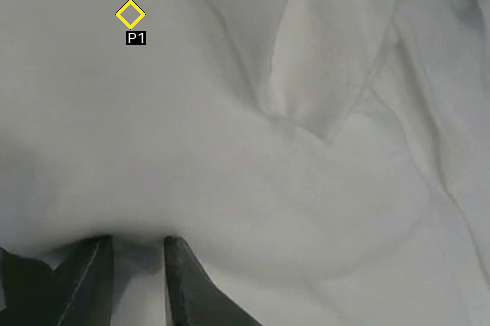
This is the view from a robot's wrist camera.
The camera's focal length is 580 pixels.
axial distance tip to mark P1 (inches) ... 1.8
